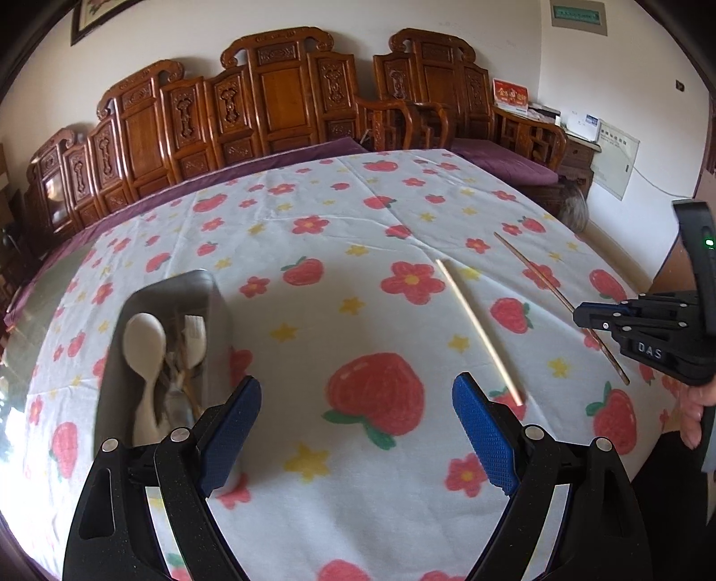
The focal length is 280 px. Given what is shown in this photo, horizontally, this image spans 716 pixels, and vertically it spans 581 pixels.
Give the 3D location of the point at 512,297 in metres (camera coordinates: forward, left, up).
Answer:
(0.280, -0.177, 0.007)

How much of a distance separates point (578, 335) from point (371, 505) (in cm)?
27.5

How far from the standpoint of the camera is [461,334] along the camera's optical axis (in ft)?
0.820

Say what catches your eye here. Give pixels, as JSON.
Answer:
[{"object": "metal tray", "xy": [112, 358]}]

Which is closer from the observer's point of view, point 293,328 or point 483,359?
point 483,359

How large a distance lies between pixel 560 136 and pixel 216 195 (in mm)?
1370

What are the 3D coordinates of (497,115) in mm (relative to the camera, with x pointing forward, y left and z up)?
(1146, -801, 1080)

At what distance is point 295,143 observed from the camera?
108.8 centimetres

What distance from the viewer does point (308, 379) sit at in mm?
225

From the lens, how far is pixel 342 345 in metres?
0.248

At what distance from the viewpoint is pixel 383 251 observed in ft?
1.119

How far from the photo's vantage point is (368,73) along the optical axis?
1.001 metres

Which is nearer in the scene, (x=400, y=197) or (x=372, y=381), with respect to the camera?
(x=372, y=381)

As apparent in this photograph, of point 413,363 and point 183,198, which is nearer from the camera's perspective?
point 413,363

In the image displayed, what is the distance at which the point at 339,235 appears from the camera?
37.1 centimetres

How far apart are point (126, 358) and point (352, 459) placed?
0.756 feet

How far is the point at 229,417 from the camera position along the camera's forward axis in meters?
0.082

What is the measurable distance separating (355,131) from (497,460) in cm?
136.9
